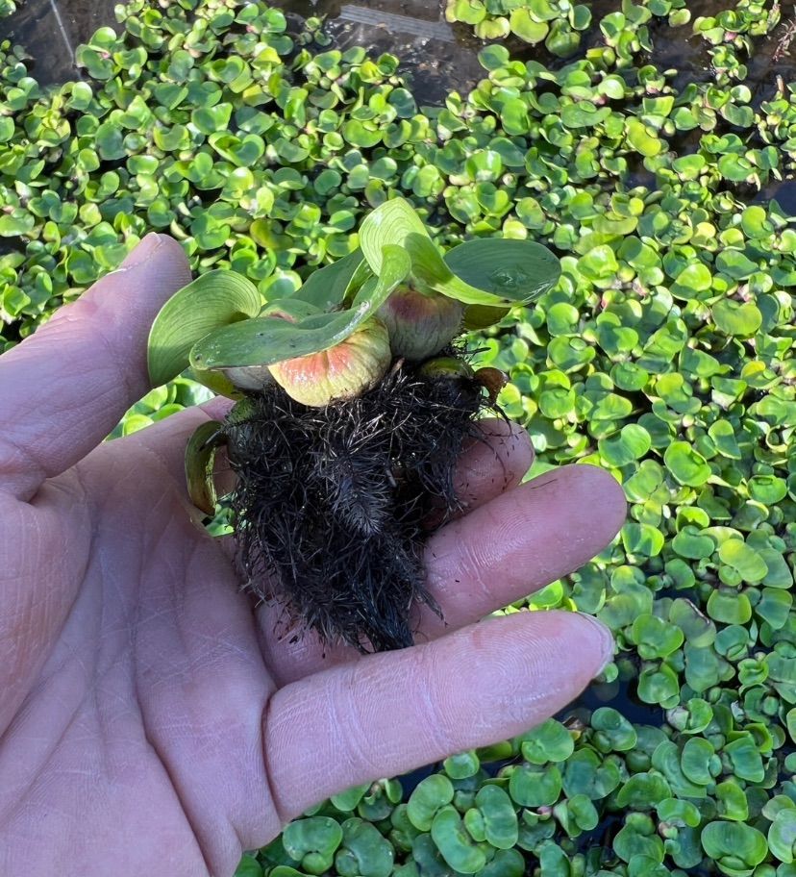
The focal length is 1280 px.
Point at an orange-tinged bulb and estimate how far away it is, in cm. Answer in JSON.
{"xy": [337, 367], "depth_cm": 20.8}
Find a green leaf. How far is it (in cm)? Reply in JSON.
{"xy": [298, 333], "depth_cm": 20.0}
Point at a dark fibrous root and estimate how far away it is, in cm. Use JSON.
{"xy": [349, 500], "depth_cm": 21.7}
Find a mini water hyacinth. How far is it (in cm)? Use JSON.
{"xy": [345, 413], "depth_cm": 21.4}
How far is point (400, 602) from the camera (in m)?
0.233
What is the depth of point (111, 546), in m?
0.233
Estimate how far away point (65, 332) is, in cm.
22.2
